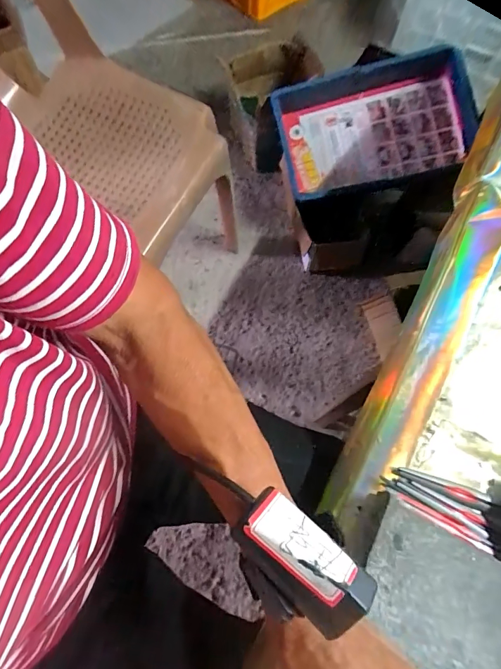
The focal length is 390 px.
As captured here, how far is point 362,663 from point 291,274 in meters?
0.88

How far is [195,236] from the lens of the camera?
1.05 m

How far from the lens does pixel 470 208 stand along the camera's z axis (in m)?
0.49

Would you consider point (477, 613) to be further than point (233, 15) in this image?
No

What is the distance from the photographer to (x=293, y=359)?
94.4 centimetres

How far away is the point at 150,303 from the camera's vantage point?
0.24 meters

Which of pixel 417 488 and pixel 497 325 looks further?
pixel 497 325

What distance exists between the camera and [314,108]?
37.73 inches

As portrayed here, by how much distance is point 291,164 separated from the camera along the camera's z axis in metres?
0.99

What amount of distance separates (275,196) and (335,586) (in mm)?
1089

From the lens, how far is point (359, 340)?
3.171 ft

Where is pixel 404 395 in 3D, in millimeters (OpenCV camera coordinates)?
(157, 62, 398)

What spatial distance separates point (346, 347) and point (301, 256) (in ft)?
0.83

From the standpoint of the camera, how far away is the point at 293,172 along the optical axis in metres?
1.01

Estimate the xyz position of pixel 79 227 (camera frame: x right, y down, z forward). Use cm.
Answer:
(-8.4, -5.3, 19.3)

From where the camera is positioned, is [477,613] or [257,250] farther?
[257,250]

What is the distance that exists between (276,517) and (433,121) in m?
0.97

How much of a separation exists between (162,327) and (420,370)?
0.932ft

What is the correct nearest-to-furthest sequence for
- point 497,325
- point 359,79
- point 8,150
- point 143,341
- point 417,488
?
point 8,150, point 143,341, point 417,488, point 497,325, point 359,79

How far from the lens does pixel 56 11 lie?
0.62 m

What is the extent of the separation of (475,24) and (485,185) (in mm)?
1023

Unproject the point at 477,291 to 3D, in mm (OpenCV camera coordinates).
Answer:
(248, -47, 428)

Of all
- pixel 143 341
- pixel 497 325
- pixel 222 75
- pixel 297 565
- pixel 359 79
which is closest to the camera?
pixel 297 565
